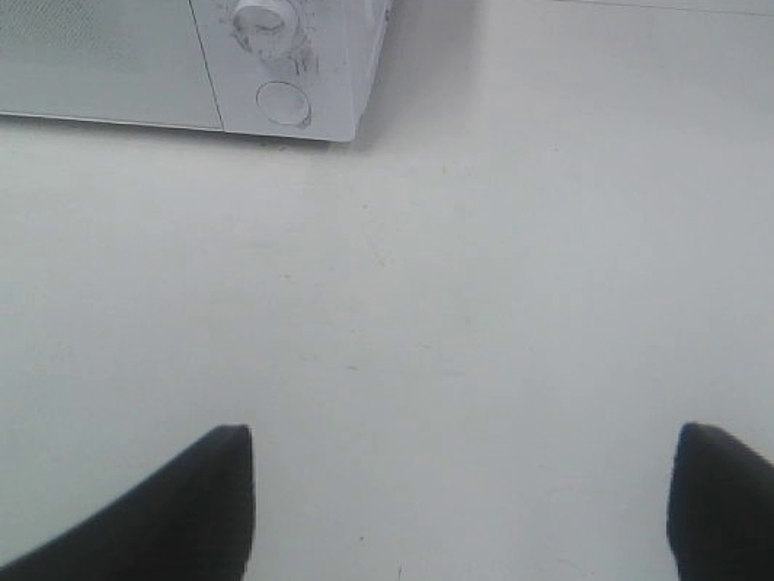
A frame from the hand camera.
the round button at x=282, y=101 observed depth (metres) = 0.492
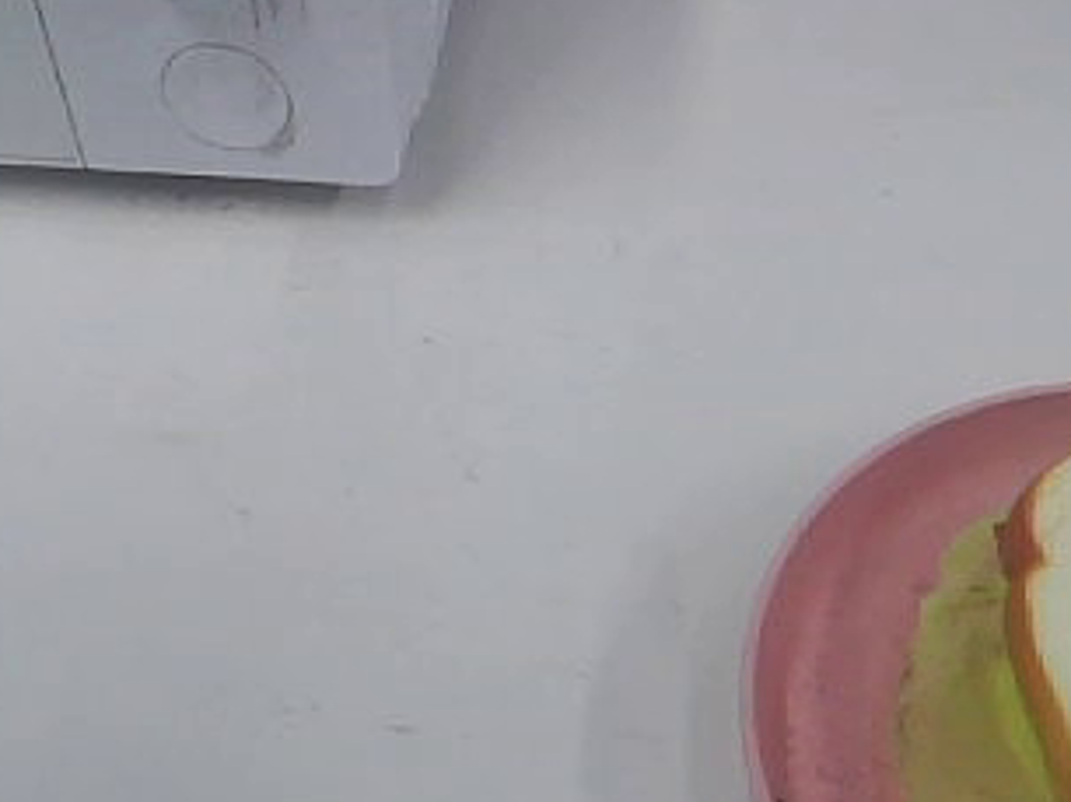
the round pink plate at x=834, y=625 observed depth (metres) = 0.425
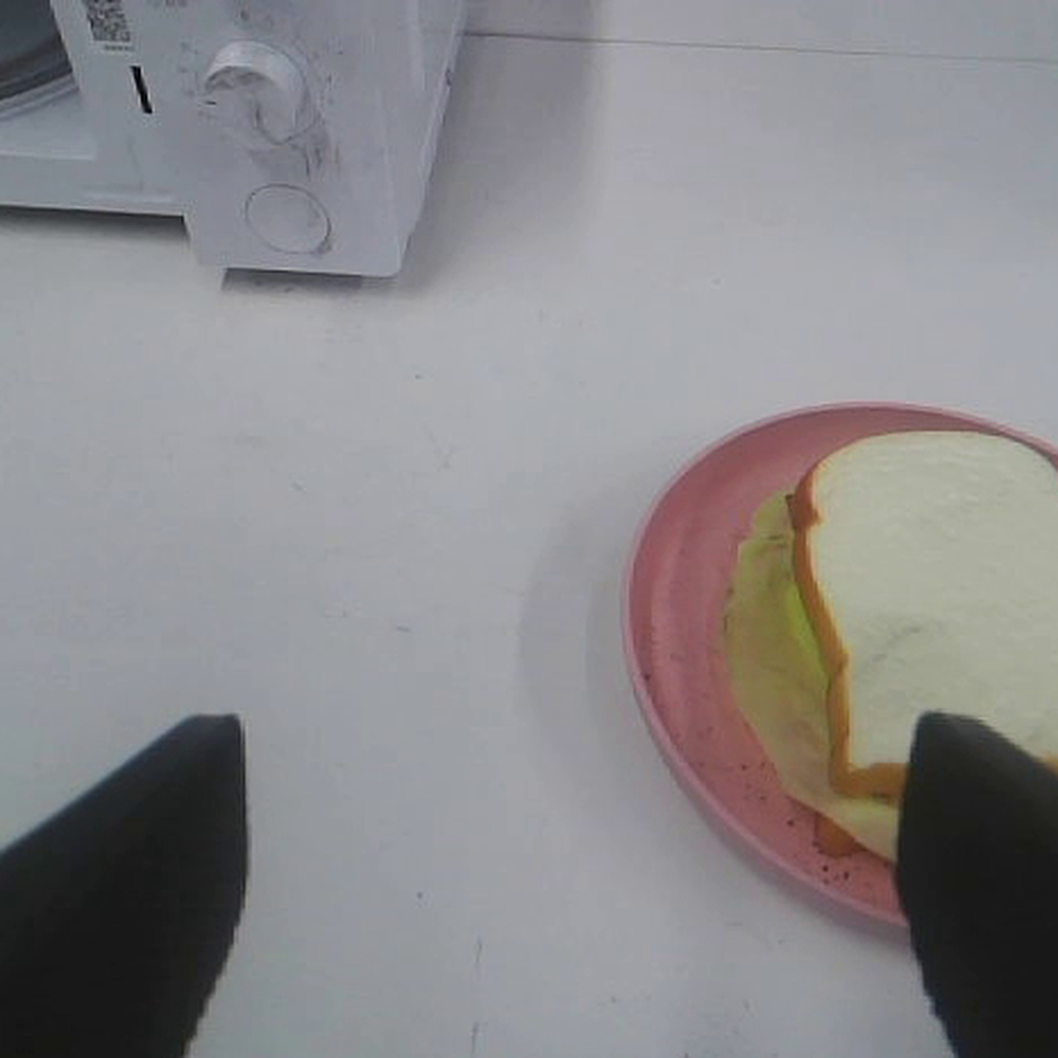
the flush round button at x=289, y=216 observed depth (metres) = 0.493
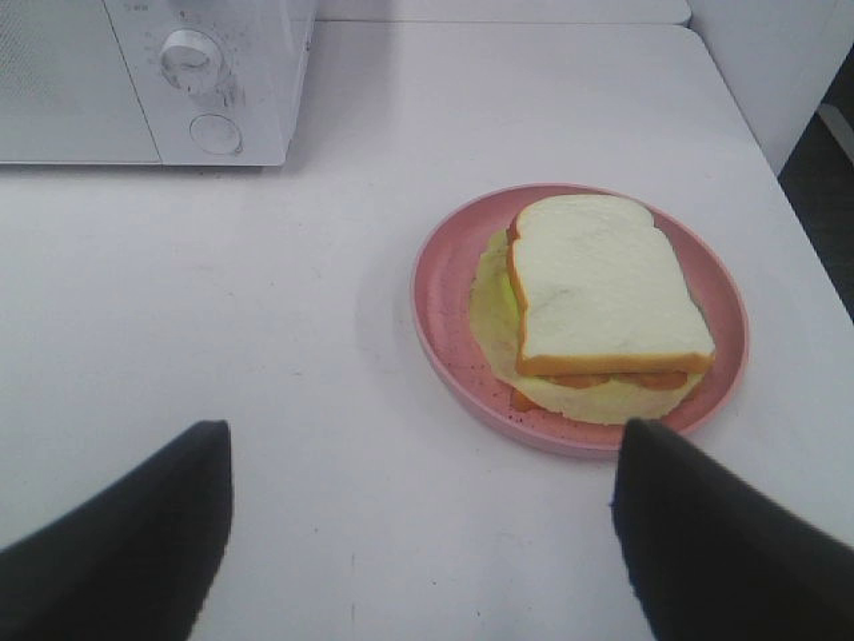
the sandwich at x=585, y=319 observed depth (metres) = 0.375
